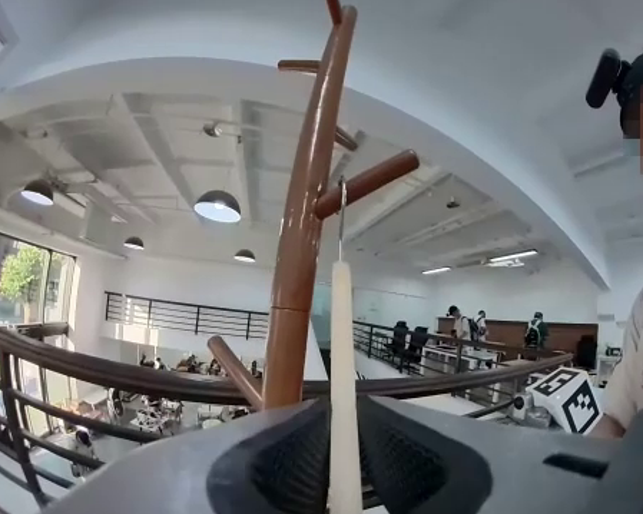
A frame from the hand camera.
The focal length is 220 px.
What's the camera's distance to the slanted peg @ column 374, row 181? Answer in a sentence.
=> The estimated depth of the slanted peg @ column 374, row 181 from the camera is 0.15 m.
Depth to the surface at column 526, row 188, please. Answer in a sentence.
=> From the viewpoint of this photo, the surface at column 526, row 188 is 1.10 m away.
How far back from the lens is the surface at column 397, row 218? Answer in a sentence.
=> Along the camera's viewing axis, the surface at column 397, row 218 is 4.82 m out.
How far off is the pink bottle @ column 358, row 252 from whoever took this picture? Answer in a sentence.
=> This image doesn't seem to have a pink bottle in it.
